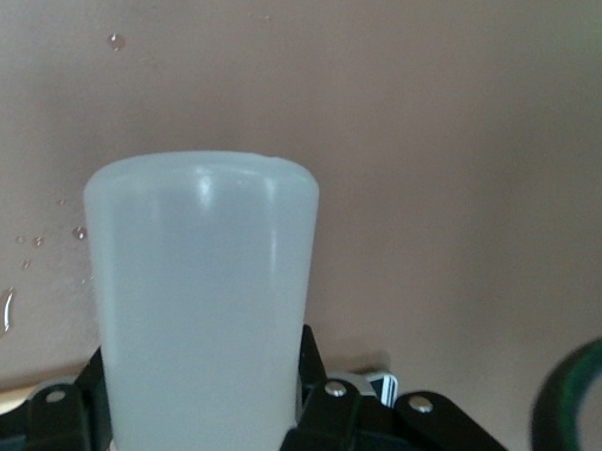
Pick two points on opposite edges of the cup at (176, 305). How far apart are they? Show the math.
Real size ≈ 5.8 cm
Endpoints: (97, 305), (303, 305)
Size in pixels = 303 - 97 = 206 px
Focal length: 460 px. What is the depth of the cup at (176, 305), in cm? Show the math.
Distance from the camera = focal length · real size / size in pixels = 460 · 5.8 / 206 = 13.0 cm
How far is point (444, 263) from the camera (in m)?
0.481
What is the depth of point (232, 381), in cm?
11.9
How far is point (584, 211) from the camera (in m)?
0.522
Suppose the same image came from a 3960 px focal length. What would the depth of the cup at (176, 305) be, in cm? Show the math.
Distance from the camera = focal length · real size / size in pixels = 3960 · 5.8 / 206 = 111.5 cm
